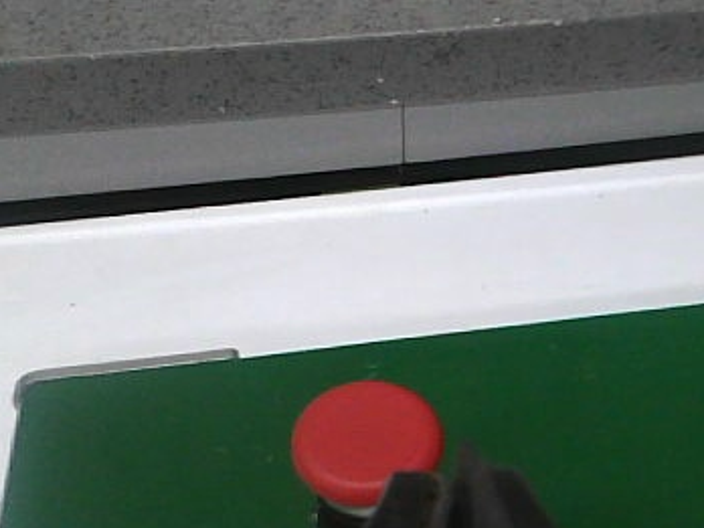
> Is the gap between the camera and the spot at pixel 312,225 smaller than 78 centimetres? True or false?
True
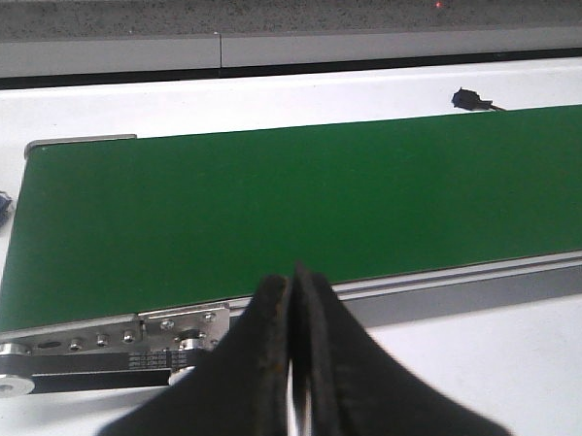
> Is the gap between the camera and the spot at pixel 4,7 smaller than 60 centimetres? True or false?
True
